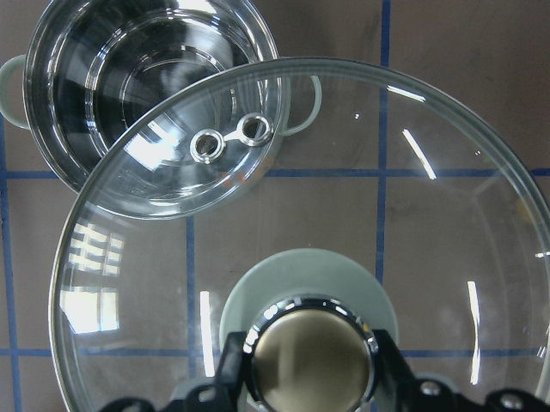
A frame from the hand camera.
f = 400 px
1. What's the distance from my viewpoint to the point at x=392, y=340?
Roughly 5.7 inches.
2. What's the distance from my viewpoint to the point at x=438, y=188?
Roughly 19.3 inches.
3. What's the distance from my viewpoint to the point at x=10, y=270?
Roughly 20.3 inches.
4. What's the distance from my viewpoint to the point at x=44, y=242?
Roughly 20.2 inches.
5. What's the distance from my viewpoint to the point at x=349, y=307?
Roughly 5.1 inches.
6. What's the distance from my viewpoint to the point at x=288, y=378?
Roughly 5.0 inches.
